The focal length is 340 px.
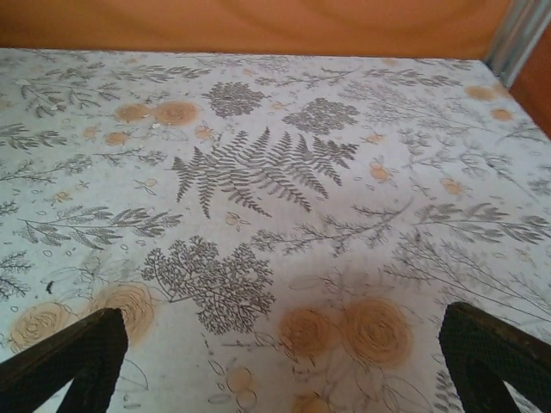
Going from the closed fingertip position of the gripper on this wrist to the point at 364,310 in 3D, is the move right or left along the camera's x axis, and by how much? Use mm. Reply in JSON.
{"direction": "right", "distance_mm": 49}

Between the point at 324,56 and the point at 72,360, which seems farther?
the point at 324,56

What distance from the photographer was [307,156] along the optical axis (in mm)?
280

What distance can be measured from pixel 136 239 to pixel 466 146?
283mm

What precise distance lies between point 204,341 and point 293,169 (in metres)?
0.14

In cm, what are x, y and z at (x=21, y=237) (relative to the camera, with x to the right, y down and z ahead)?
(-16.8, 1.8, 21.7)

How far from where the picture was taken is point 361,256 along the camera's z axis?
21.9cm

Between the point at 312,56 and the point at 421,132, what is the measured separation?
168 millimetres

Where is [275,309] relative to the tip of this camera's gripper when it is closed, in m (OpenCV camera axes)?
(-0.003, 0.026, 0.098)

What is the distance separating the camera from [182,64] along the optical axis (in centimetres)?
36.9

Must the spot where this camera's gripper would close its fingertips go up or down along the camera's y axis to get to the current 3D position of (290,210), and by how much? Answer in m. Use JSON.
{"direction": "up", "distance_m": 0.032}

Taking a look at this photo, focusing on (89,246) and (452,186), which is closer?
(89,246)

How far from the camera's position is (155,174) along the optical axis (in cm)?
26.0

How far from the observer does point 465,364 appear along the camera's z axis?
0.08 m

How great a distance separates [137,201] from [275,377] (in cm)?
15.3

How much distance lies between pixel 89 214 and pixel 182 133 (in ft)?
0.34

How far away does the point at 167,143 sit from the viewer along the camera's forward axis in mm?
284

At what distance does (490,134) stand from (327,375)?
27.2cm

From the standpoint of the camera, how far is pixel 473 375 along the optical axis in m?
0.08

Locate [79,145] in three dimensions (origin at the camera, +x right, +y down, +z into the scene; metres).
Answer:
(-0.164, -0.053, 0.277)

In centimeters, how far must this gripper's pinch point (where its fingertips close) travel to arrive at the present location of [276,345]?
9.4

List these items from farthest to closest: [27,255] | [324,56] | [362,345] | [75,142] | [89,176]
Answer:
1. [324,56]
2. [75,142]
3. [89,176]
4. [27,255]
5. [362,345]

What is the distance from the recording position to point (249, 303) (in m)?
0.20

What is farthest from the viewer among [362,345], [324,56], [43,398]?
[324,56]

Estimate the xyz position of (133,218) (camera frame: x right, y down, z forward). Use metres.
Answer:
(-0.099, 0.006, 0.231)

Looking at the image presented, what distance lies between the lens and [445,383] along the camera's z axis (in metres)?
0.17

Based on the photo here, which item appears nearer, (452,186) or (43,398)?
(43,398)
